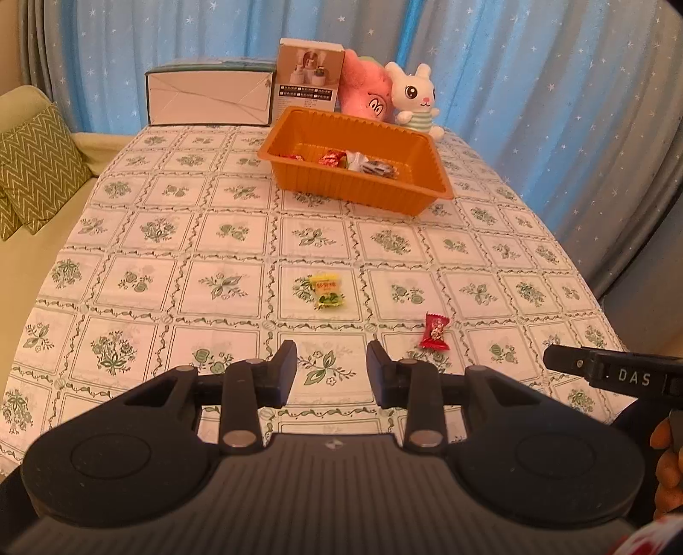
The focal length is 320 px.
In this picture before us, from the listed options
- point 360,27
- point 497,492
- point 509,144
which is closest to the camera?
point 497,492

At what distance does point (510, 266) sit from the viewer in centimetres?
42.8

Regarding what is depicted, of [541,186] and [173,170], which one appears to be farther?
[541,186]

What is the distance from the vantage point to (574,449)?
0.045 meters

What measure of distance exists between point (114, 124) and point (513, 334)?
1.441 metres

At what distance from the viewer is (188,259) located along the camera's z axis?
336mm

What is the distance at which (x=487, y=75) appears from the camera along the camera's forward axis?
749 millimetres

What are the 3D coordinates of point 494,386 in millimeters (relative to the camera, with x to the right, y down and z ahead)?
(48, 34, 81)

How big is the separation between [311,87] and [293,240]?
0.397 meters

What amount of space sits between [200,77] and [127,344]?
1.747 ft

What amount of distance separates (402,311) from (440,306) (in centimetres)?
5.1

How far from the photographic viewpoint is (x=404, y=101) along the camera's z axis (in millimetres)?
606

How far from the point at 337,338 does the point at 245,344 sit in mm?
87

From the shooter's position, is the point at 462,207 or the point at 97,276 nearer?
the point at 97,276

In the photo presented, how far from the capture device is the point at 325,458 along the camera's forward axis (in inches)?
2.16

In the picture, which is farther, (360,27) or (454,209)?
(360,27)

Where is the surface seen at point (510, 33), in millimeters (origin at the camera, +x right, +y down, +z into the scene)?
(521, -695, 630)

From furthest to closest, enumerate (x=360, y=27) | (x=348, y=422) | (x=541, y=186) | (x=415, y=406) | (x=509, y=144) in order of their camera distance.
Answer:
(x=541, y=186)
(x=509, y=144)
(x=360, y=27)
(x=348, y=422)
(x=415, y=406)

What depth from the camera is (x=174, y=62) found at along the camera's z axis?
1.846 feet

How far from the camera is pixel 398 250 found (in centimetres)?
40.6

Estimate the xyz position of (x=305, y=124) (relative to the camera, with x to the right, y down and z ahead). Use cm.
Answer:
(-5.2, -26.5, 54.0)

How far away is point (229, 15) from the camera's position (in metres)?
0.685

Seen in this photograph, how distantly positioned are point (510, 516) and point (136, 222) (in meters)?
0.448
